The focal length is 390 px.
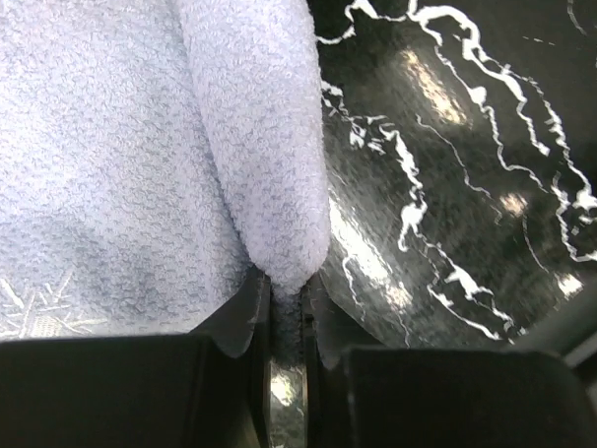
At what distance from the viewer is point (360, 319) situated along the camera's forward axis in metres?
0.092

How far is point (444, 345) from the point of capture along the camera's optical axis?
0.174 m

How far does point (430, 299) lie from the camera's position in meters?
0.170

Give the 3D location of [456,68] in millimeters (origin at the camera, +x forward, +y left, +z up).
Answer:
(158, -65, 64)

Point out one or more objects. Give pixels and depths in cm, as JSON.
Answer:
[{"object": "white towel", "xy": [125, 166], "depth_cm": 13.4}, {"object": "black marbled table", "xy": [450, 186], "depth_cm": 16.4}]

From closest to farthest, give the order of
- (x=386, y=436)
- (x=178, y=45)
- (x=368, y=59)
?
1. (x=386, y=436)
2. (x=178, y=45)
3. (x=368, y=59)

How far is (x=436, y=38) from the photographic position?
0.156 metres

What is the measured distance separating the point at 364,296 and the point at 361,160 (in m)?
0.059

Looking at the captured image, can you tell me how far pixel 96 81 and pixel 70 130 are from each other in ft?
0.063

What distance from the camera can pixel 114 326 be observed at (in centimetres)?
14.0

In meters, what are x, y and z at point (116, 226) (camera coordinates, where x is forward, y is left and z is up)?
(0.135, 0.064, -0.001)

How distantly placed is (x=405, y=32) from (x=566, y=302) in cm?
14.1

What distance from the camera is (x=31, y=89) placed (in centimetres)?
12.8

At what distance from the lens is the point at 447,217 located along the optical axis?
16.6 centimetres

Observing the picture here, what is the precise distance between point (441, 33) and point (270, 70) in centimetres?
8.2

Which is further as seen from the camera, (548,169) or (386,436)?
(548,169)

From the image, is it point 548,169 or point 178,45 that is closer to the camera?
point 178,45

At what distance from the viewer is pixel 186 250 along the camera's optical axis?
5.43 inches
